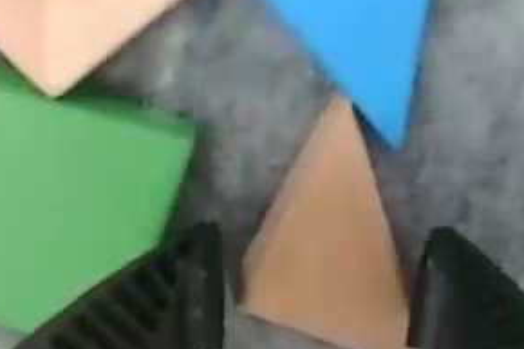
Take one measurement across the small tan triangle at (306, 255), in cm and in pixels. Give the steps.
Real size ≈ 2.4 cm
Endpoints: (241, 273), (391, 232)
Size in pixels = √((391 - 241)² + (273 - 232)²) = 156 px
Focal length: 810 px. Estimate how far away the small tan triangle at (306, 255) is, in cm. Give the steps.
Depth = focal length × real size / size in pixels = 810 × 2.4 / 156 = 12.5 cm
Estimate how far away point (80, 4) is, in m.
0.103
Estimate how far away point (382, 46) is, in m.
0.108
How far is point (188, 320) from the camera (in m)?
0.113
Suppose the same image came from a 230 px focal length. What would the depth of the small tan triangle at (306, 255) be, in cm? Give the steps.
Depth = focal length × real size / size in pixels = 230 × 2.4 / 156 = 3.5 cm
